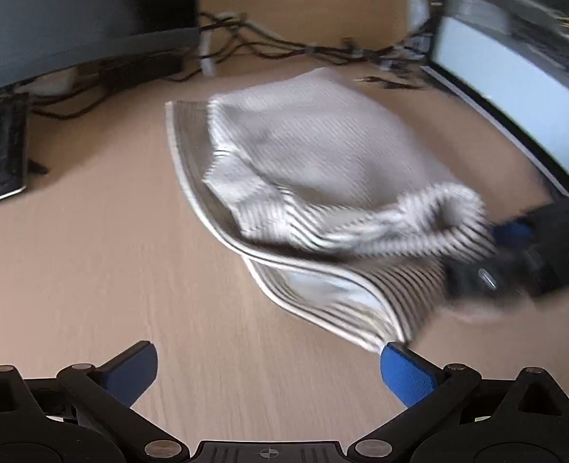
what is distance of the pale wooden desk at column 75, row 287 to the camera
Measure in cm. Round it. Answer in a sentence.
The pale wooden desk at column 75, row 287 has a depth from the camera of 21 centimeters.

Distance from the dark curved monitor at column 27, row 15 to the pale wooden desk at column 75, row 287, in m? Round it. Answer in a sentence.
As the crow flies, the pale wooden desk at column 75, row 287 to the dark curved monitor at column 27, row 15 is 0.27 meters.

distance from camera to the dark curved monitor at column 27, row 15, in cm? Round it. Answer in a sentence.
Along the camera's viewing axis, the dark curved monitor at column 27, row 15 is 22 centimeters out.

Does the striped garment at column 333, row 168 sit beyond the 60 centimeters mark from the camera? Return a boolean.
False

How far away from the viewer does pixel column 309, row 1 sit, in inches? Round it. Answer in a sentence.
The range from the camera to pixel column 309, row 1 is 18 inches.

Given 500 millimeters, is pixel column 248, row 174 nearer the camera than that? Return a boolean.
True

